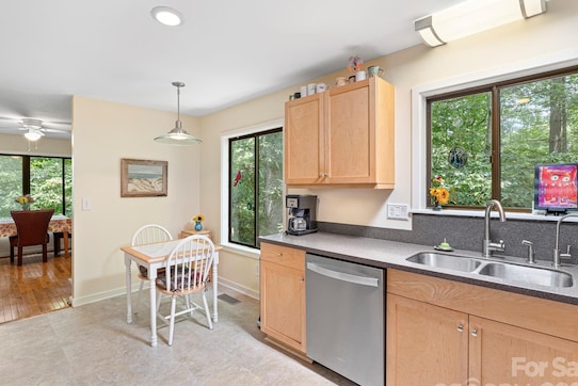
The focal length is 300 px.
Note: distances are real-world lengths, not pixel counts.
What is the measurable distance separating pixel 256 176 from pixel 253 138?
1.60 feet

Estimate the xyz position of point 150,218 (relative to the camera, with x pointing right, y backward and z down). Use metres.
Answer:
(-1.84, -3.92, 0.33)

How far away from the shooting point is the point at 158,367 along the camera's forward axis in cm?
216

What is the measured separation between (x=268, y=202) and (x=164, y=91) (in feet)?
5.49

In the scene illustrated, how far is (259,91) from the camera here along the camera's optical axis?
3236 mm

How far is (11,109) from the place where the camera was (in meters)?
3.76

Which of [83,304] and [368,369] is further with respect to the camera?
[83,304]

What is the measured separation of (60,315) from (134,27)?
2912mm

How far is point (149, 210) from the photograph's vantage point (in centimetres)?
392

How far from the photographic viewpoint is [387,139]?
2251 mm

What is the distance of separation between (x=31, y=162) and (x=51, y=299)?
146 inches

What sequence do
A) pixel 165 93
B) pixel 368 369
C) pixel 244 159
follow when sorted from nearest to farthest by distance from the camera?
pixel 368 369, pixel 165 93, pixel 244 159

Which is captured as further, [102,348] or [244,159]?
[244,159]

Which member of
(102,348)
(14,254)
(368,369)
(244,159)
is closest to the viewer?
(368,369)

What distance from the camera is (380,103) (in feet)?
7.10

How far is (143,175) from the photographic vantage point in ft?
12.6

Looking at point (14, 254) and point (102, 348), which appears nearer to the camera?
point (102, 348)

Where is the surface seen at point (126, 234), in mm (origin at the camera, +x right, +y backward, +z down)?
(-2037, -3682, 512)

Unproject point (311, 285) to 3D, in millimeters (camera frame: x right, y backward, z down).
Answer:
(159, -2122, 651)

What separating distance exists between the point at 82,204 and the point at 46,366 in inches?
67.8

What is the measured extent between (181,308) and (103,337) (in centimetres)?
79

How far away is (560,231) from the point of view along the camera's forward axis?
1685 mm

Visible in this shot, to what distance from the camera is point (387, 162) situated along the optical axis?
2.26 m
